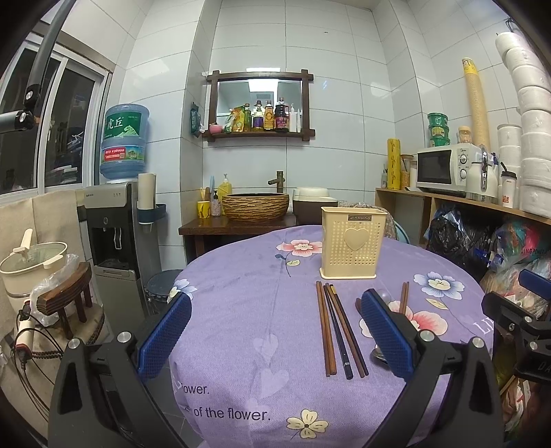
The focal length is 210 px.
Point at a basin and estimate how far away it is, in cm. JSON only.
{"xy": [256, 205], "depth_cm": 104.2}
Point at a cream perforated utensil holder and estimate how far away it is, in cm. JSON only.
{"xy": [351, 247], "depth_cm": 43.7}
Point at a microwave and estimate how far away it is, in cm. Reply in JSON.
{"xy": [446, 167], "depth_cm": 80.6}
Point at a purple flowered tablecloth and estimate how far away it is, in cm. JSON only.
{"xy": [248, 310], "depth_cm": 34.4}
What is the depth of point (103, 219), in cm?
76.1
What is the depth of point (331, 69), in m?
1.257
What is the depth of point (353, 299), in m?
0.371
